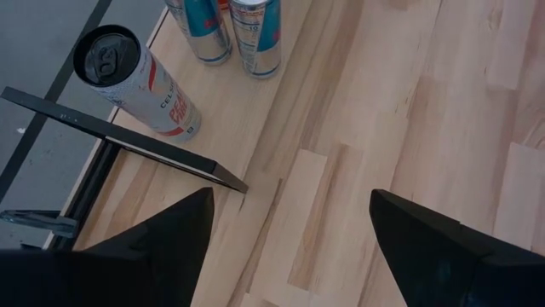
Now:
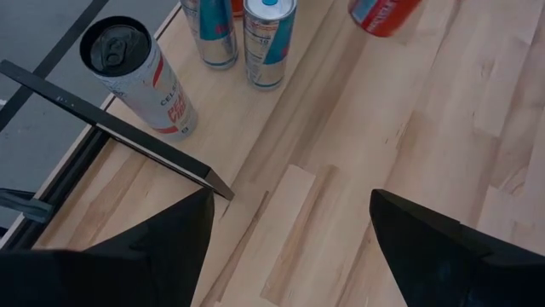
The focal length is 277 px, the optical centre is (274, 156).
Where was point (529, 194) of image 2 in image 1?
out of view
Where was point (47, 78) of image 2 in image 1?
[58, 102]
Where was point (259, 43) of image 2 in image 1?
[249, 31]
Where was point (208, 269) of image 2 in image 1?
[233, 263]
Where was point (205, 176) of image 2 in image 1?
[212, 171]
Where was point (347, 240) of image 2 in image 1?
[367, 217]
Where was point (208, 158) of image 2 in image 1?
[216, 154]
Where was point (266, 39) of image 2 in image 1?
[255, 26]
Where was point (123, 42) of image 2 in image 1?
[113, 50]
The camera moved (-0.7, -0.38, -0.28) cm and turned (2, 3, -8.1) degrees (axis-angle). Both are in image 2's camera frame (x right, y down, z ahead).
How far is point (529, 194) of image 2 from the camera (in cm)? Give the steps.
Match in image 1: out of view, so can't triangulate
Depth by eye ≈ 39.9 cm
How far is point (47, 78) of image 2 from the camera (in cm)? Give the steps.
Match in image 1: (58, 102)
Lens distortion: small
Corrected for the turn = (58, 102) rotated by (-2, -3, 8.1) degrees = (45, 78)
Shift in x = 45 − 47 = -2 px, too small to triangulate
Depth by eye ≈ 131.6 cm
